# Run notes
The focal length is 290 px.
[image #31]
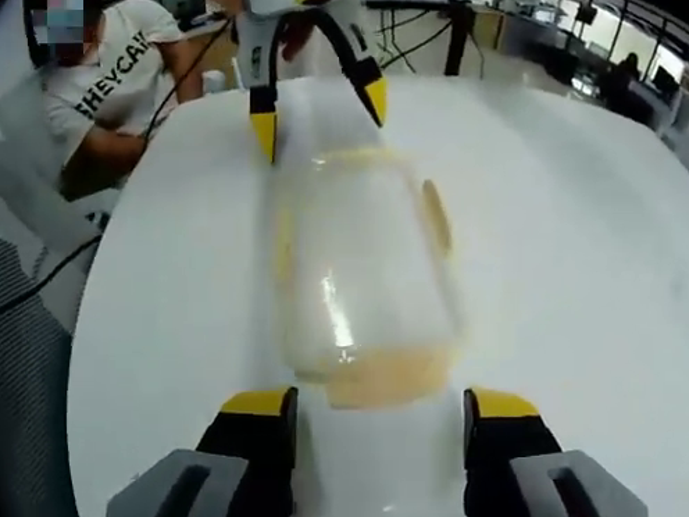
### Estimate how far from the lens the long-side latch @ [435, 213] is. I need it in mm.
The depth is 218 mm.

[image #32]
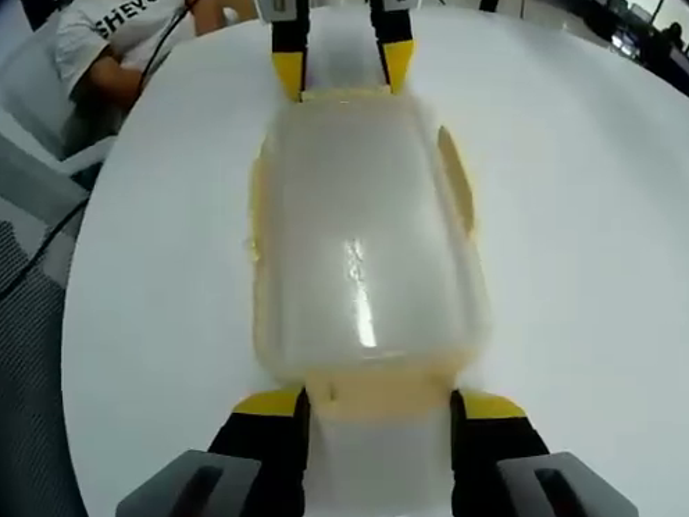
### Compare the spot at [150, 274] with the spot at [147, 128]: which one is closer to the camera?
That's the spot at [150, 274].

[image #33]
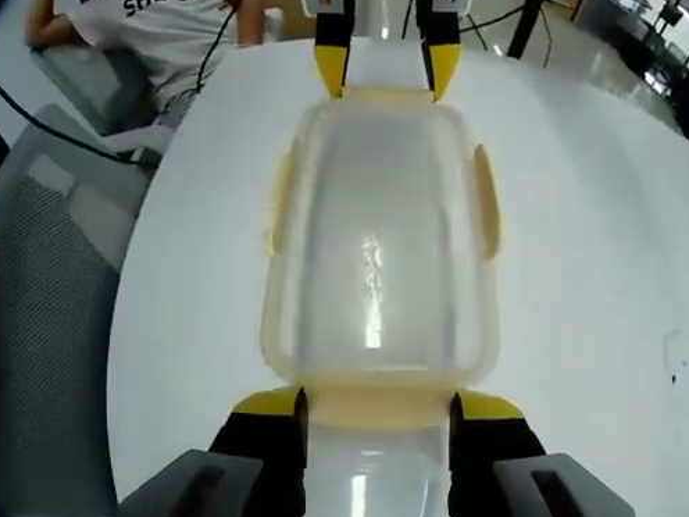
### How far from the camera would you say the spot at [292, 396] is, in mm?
Maybe 97 mm.

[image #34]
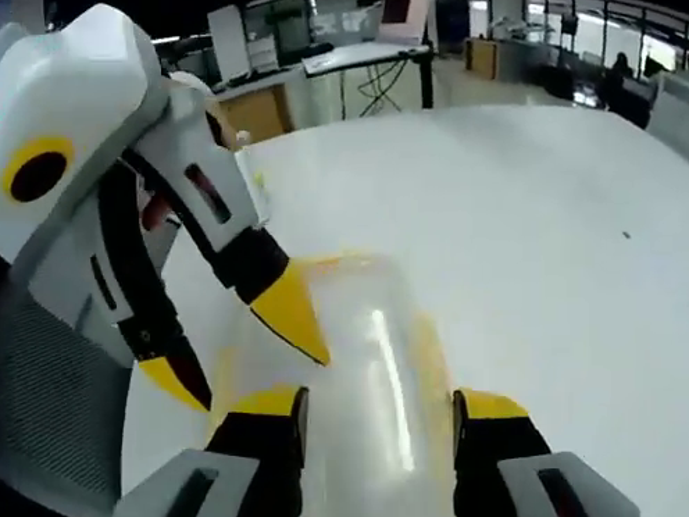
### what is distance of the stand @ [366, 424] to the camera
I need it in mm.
The depth is 177 mm.

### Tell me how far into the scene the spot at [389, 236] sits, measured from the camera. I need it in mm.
Somewhere near 306 mm.

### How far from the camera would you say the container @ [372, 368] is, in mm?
Around 206 mm.

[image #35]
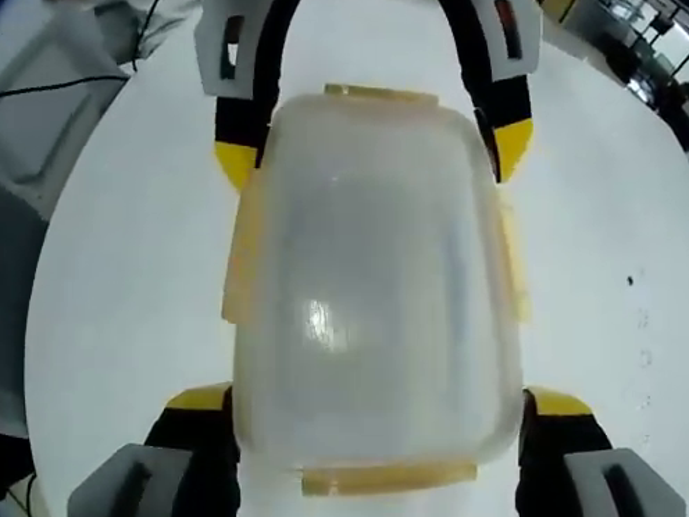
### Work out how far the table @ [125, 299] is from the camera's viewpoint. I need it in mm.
165 mm.

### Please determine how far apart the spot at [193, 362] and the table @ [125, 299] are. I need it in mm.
Looks like 72 mm.

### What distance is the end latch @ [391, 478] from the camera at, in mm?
Maybe 95 mm.

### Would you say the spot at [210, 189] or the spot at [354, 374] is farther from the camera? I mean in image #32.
My answer is the spot at [210, 189].

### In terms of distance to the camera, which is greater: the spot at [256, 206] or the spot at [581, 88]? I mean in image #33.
Looks like the spot at [581, 88].

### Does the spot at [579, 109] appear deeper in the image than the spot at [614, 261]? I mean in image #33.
yep

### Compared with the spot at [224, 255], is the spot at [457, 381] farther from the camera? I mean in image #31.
nope

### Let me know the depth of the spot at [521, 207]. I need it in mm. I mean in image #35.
Approximately 204 mm.

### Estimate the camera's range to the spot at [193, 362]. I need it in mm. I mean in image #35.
Somewhere near 155 mm.

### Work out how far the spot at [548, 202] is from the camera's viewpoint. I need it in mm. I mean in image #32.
About 152 mm from the camera.

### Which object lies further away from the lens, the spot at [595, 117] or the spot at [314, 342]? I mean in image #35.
That's the spot at [595, 117].

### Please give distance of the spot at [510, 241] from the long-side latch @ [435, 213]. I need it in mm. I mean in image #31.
They're about 64 mm apart.

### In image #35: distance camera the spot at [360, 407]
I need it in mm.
Close to 112 mm.

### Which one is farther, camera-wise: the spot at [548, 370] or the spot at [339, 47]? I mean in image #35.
The spot at [339, 47] sits farther back.

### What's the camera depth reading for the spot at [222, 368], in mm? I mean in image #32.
Close to 132 mm.

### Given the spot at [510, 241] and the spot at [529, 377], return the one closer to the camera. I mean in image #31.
The spot at [529, 377] is closest.

